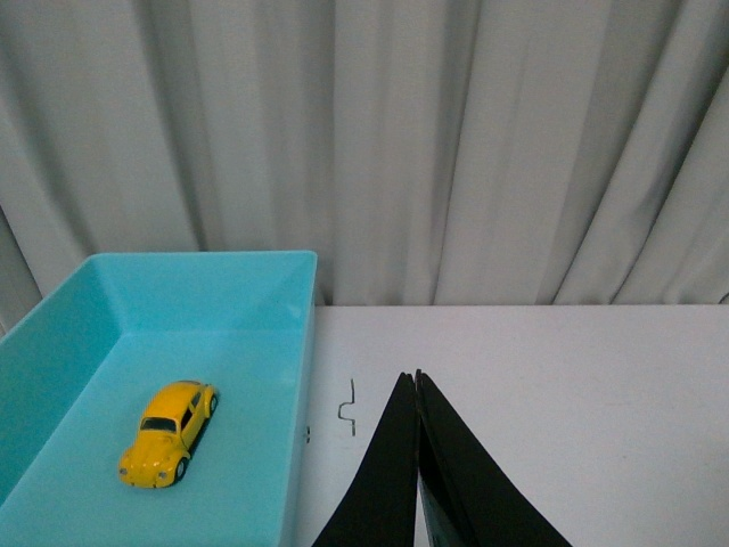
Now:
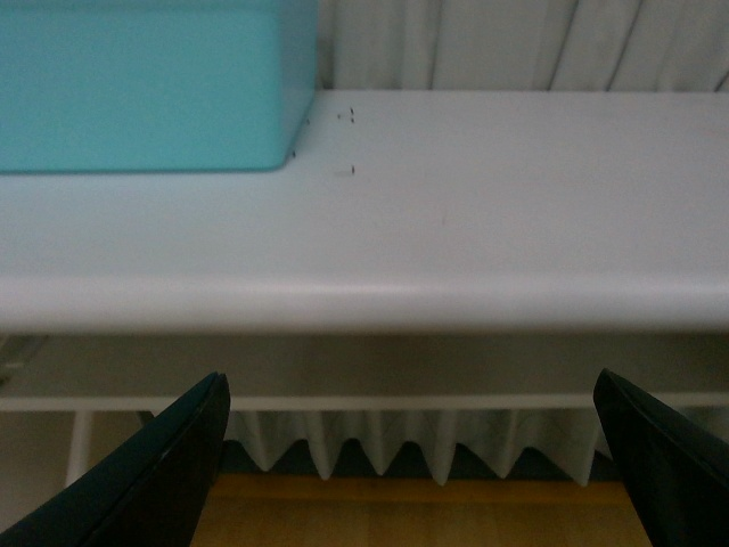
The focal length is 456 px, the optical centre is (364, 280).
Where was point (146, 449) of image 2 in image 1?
on the gripper
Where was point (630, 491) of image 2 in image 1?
on the gripper
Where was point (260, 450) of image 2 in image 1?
hidden
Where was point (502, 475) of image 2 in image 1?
hidden
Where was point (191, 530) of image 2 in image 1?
on the gripper
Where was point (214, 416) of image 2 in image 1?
on the gripper
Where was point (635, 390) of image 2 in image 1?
on the gripper
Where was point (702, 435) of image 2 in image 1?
on the gripper
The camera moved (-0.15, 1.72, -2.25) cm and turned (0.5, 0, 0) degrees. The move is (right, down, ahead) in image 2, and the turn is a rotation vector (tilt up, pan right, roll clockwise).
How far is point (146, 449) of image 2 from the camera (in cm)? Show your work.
In image 1: it moves with the camera, so can't triangulate
Depth ≈ 7.3 cm
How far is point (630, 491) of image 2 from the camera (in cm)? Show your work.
In image 1: it moves with the camera, so can't triangulate
Depth ≈ 8.8 cm
